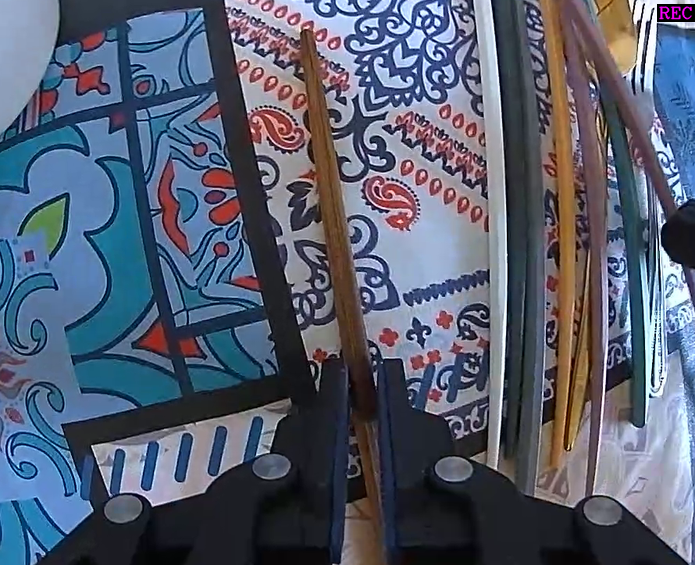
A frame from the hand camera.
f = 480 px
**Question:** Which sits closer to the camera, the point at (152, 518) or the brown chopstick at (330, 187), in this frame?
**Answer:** the point at (152, 518)

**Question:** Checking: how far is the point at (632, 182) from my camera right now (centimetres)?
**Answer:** 14.6 centimetres

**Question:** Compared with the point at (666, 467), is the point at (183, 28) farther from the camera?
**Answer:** nope

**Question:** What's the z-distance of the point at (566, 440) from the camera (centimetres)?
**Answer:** 14.3 centimetres

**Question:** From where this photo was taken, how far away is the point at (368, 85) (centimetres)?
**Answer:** 13.9 centimetres

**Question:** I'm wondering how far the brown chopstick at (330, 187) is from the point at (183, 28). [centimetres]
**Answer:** 6.9 centimetres

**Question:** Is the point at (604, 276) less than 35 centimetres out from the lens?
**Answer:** yep

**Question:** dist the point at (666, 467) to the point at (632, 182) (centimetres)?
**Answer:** 11.6 centimetres

